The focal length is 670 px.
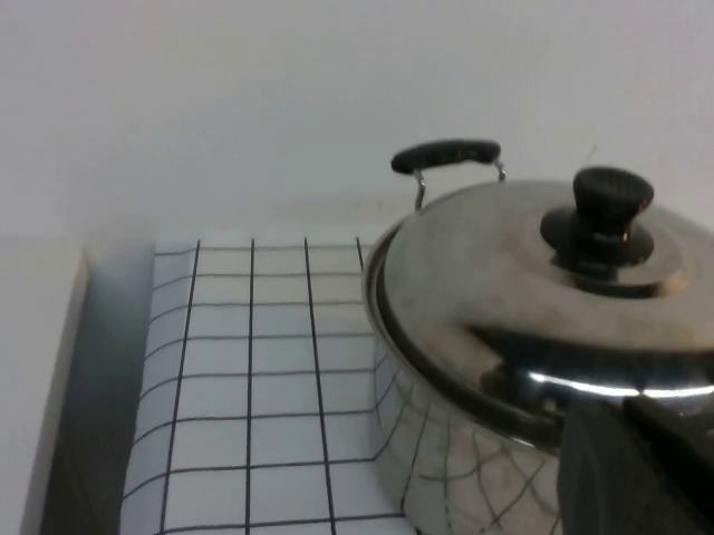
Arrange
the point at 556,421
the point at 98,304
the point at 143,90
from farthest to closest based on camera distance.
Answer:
1. the point at 98,304
2. the point at 143,90
3. the point at 556,421

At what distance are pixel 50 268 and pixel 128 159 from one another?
114mm

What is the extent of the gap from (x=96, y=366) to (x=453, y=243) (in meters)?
0.484

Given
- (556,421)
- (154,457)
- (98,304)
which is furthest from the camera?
(98,304)

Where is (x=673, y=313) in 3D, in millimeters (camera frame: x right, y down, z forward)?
(140, 19, 300)

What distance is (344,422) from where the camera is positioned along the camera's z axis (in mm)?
450

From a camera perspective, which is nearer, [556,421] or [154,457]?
[556,421]

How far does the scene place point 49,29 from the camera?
20.12 inches

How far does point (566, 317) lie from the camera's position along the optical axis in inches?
11.84

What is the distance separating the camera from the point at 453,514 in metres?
0.360

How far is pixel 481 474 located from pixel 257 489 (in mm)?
148

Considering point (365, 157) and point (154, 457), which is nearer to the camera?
point (154, 457)

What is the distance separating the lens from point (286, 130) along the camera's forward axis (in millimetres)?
581

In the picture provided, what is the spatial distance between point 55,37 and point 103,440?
1.456ft

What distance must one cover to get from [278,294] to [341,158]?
0.139m

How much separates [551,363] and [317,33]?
35.4 centimetres

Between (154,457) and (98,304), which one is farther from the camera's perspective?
(98,304)

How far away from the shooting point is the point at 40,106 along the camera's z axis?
545 mm

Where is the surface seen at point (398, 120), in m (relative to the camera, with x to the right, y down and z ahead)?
(0.035, -0.132, 0.588)

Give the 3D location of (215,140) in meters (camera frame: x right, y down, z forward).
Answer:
(-0.123, -0.112, 0.578)

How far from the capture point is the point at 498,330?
11.90 inches

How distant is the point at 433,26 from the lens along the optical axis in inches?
21.24

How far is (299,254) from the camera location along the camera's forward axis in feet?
2.004
